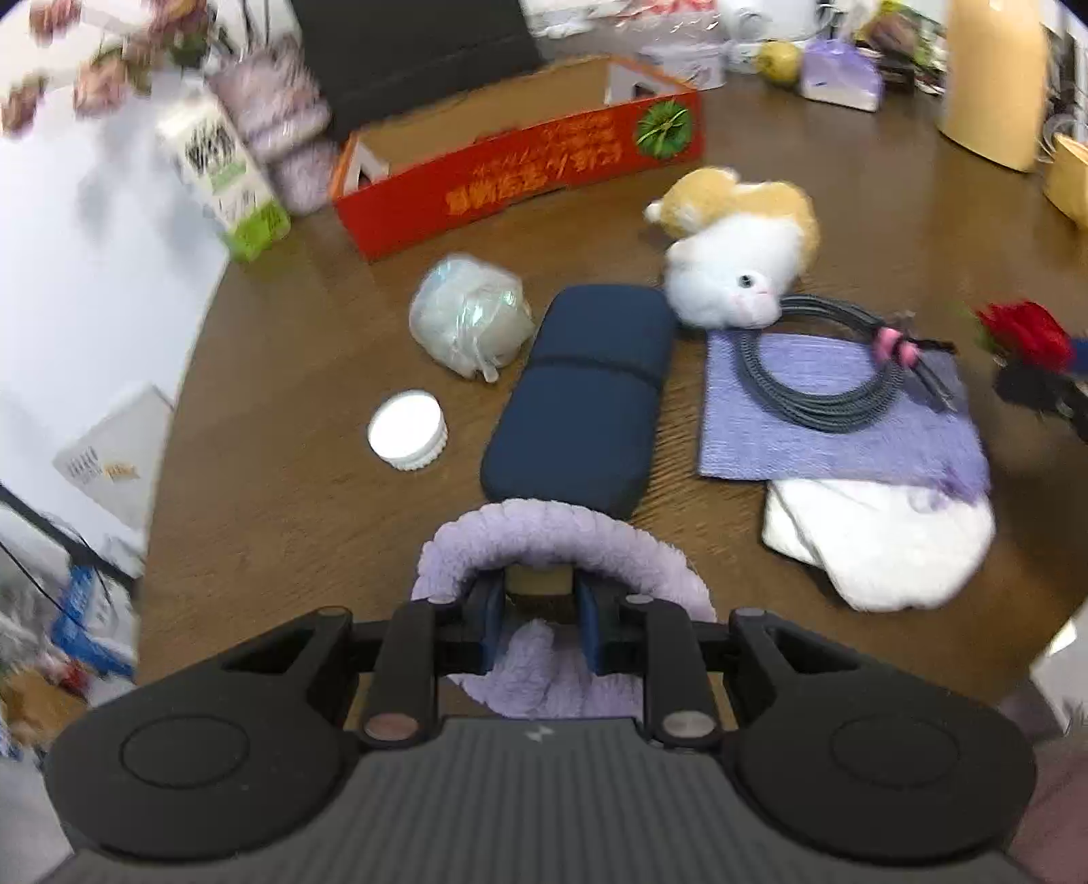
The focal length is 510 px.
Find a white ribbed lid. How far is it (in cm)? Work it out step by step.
Location: (407, 432)
Endpoints: (370, 448), (444, 415)
Size in pixels = √((444 - 370)² + (448 - 415)²) = 81 px
Actual size ≈ 4.3 cm
Depth = focal length · actual size / size in pixels = 510 · 4.3 / 81 = 27.1 cm
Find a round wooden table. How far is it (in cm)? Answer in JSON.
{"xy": [285, 476], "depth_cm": 28.8}
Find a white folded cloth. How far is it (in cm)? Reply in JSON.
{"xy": [877, 544], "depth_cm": 16.9}
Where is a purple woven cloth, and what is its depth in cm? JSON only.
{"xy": [768, 441], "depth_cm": 21.3}
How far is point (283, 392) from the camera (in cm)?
33.9
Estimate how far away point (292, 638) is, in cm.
8.3
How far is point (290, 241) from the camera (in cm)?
51.6
